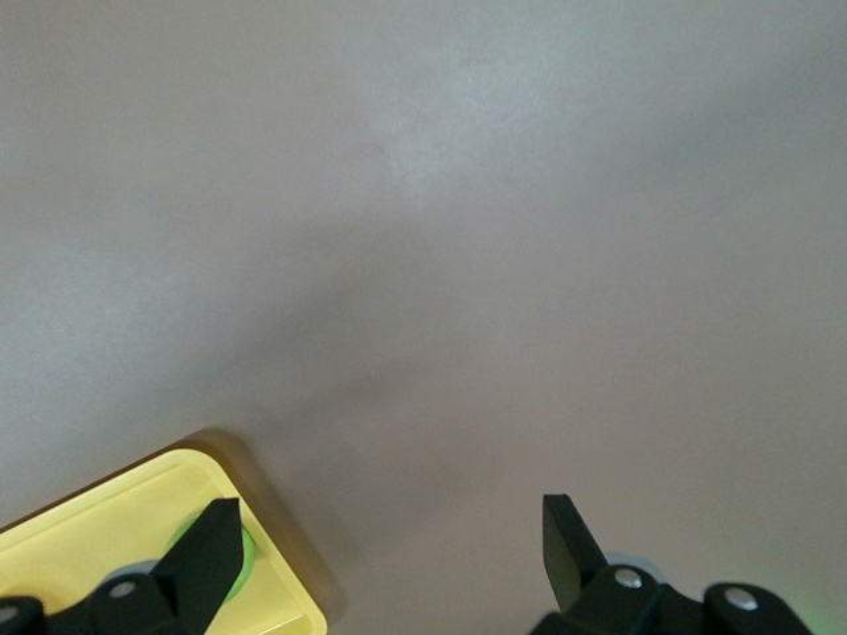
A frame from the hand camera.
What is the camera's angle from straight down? About 15 deg.
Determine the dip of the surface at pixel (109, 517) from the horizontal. About 1 deg.
